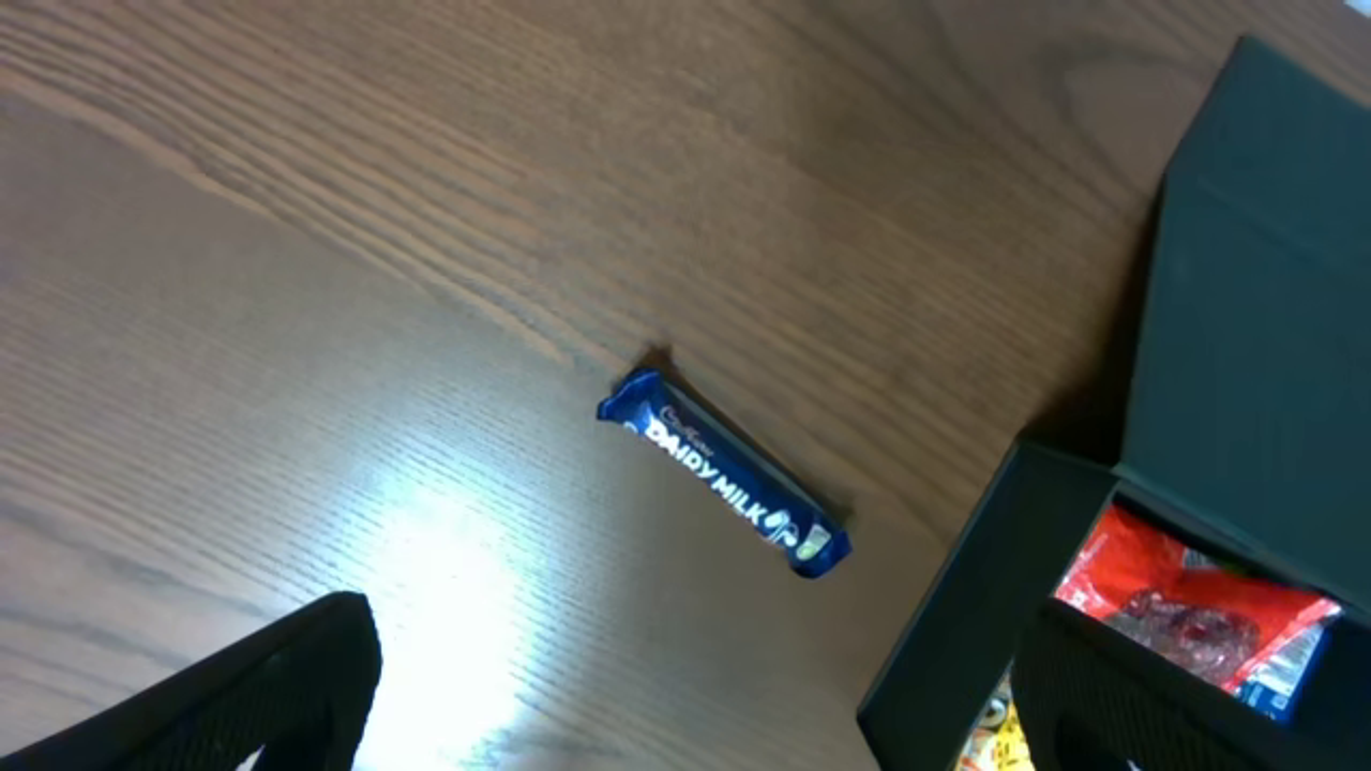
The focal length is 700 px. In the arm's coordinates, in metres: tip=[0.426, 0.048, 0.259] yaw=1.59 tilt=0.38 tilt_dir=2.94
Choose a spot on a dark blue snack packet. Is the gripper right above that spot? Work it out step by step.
Dark blue snack packet: at (650, 405)
Spot straight below the gripper: (643, 413)
Gap right in the picture ≈ 0.003 m
Gap up in the picture ≈ 0.004 m
Picture right, in the arm's axes = (cos(yaw), sin(yaw)) = (cos(1.59), sin(1.59)) = (-0.019, 1.000)
Picture up, in the arm's axes = (-sin(yaw), cos(yaw)) = (-1.000, -0.019)
Move = gap right × picture right + gap up × picture up = 0.003 × (-0.019, 1.000) + 0.004 × (-1.000, -0.019) = (-0.004, 0.003) m
Goal = tip + move = (0.426, 0.048) + (-0.004, 0.003) = (0.422, 0.051) m
Distance to move = √((-0.004)² + 0.003²) = 0.005 m
Lined up (within 0.02 m)? 0.005 < 0.02, so yes
